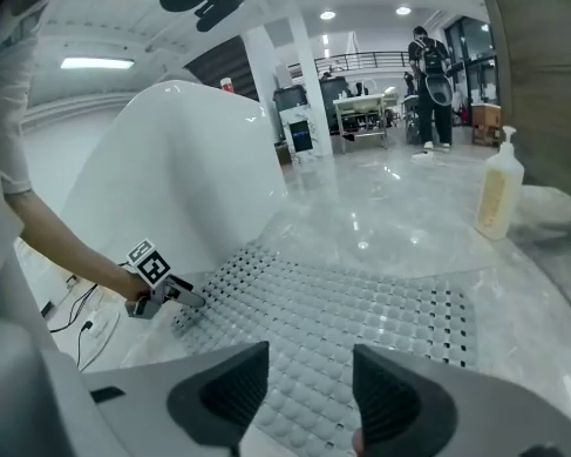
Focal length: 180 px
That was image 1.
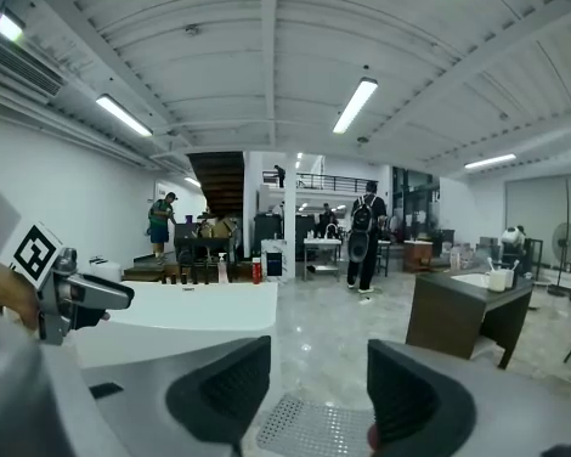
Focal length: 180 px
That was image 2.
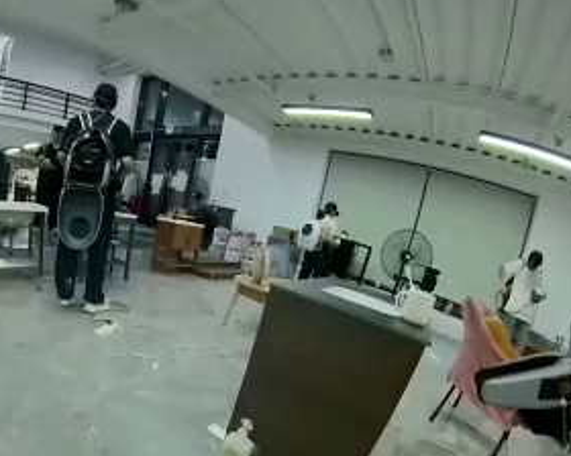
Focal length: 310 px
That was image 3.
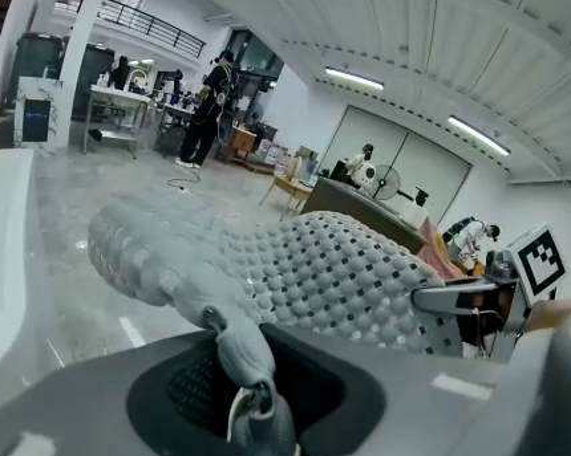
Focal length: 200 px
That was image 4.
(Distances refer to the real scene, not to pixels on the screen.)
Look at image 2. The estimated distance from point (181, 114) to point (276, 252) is 292.2cm.
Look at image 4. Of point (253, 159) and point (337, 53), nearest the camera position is point (337, 53).
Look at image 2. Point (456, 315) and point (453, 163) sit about 461.4cm from each other.
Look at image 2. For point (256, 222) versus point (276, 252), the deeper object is point (256, 222).
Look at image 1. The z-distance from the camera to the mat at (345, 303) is 31.1cm.
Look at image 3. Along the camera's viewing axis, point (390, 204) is 536.4cm out.
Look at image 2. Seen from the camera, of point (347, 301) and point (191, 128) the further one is point (191, 128).
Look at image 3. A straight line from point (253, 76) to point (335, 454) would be 448.9cm long.
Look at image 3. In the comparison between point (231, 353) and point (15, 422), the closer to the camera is point (15, 422).
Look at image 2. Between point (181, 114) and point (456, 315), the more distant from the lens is point (181, 114).
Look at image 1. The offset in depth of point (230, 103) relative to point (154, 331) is 22.5cm.
